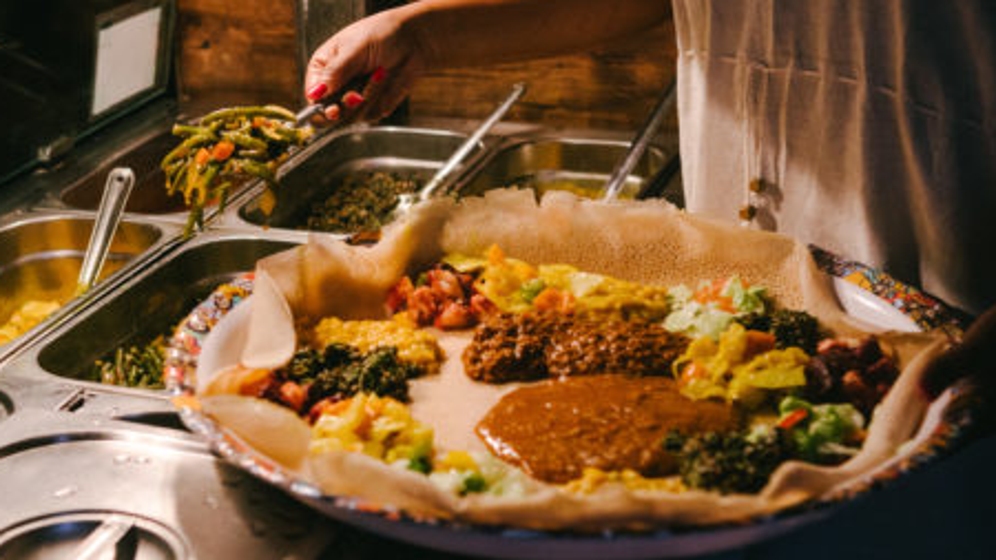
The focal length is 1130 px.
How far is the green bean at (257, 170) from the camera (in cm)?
252.4
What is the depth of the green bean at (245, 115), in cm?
264.5
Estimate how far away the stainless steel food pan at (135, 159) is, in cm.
338.9
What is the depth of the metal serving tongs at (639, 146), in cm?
306.8
